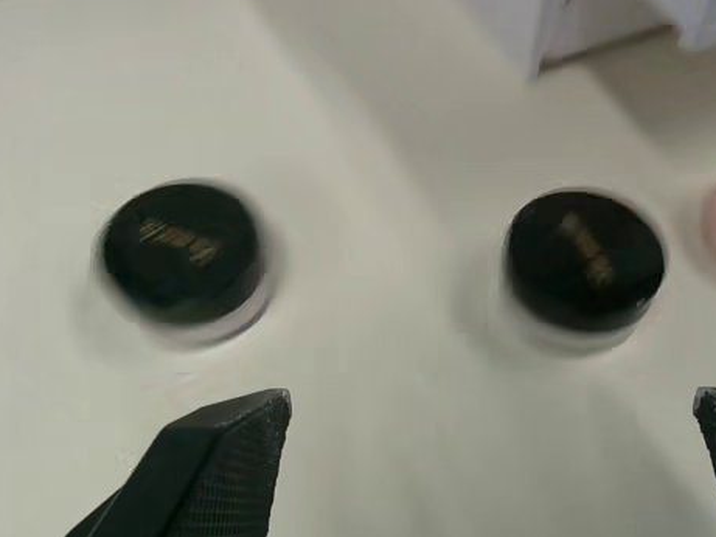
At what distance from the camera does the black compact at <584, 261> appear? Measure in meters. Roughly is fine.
The camera is 0.18 m from the black compact at <584, 261>.
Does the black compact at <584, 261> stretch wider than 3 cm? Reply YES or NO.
YES
